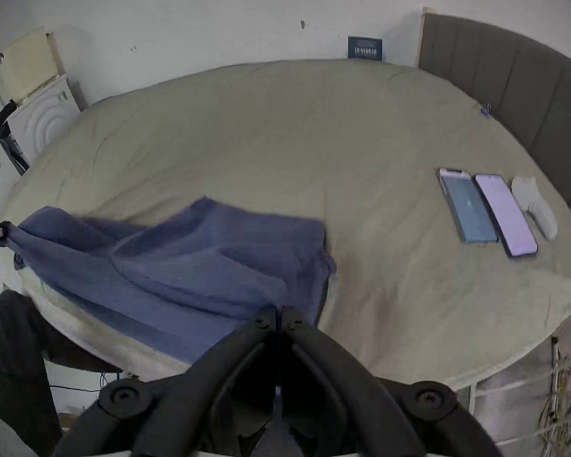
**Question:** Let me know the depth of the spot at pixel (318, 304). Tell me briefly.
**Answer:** The camera is 8.0 inches from the spot at pixel (318, 304).

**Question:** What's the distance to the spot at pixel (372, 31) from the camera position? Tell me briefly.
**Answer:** Close to 28.2 inches.

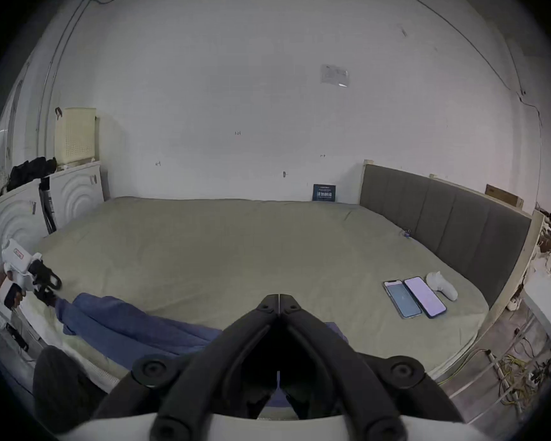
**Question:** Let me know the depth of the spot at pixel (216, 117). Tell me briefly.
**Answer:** The camera is 42.5 inches from the spot at pixel (216, 117).

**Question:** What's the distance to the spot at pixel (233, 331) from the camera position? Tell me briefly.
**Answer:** Close to 2.7 inches.

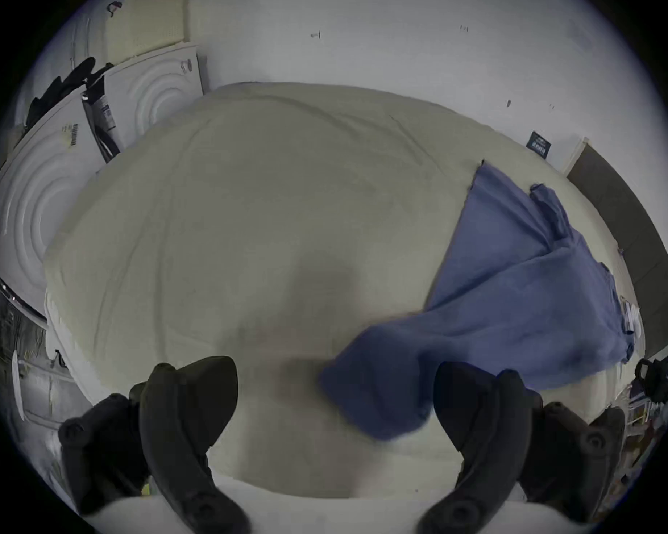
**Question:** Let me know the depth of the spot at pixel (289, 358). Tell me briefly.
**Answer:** The camera is 4.9 inches from the spot at pixel (289, 358).

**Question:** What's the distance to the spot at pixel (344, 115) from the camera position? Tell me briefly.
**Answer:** Close to 13.9 inches.

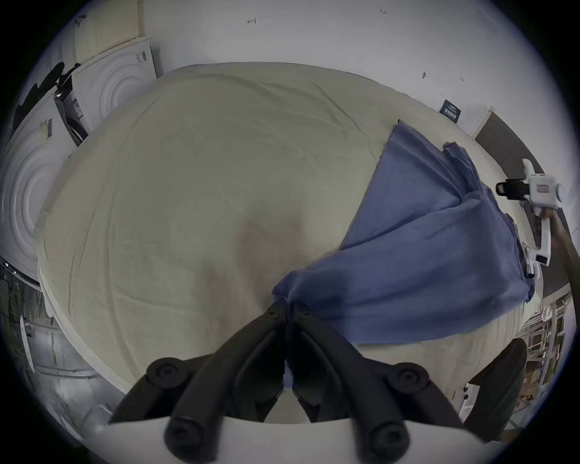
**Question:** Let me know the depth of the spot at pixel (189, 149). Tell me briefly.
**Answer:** The camera is 6.9 inches from the spot at pixel (189, 149).

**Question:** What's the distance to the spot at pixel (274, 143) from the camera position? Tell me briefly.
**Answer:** Close to 7.4 inches.

